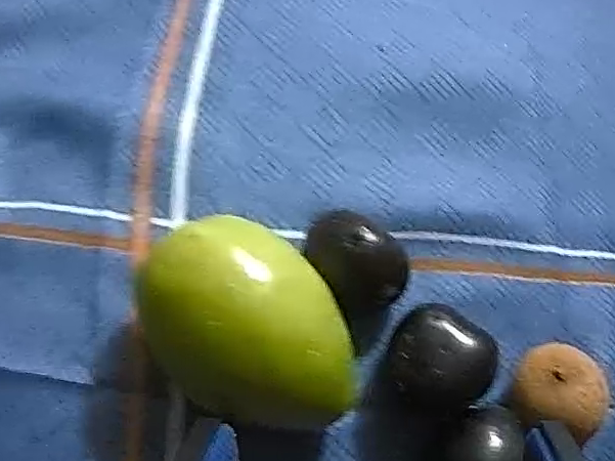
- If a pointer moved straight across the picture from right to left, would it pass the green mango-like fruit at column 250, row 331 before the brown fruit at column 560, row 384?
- No
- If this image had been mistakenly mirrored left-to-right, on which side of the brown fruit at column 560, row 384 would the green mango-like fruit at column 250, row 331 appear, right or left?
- Right
